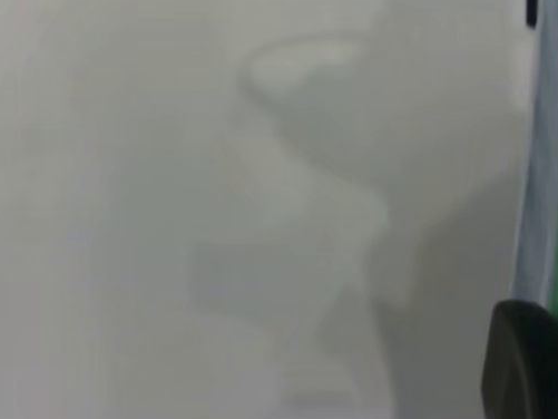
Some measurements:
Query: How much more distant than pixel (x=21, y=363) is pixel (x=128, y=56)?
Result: Depth difference is 6.9 cm.
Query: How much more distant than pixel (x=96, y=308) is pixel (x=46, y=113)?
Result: Depth difference is 4.9 cm.
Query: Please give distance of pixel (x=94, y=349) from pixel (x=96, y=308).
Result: The distance is about 1.8 cm.
